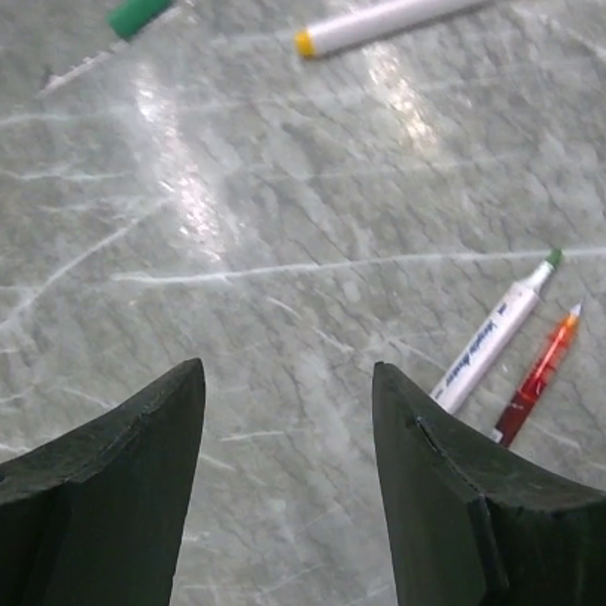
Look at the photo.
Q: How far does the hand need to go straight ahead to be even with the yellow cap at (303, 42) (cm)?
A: 17
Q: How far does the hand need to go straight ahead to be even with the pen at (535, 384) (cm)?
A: 5
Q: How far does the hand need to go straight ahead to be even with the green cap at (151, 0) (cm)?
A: 20
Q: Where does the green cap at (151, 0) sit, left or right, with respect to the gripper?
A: left
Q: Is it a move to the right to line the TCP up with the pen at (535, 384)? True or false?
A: true
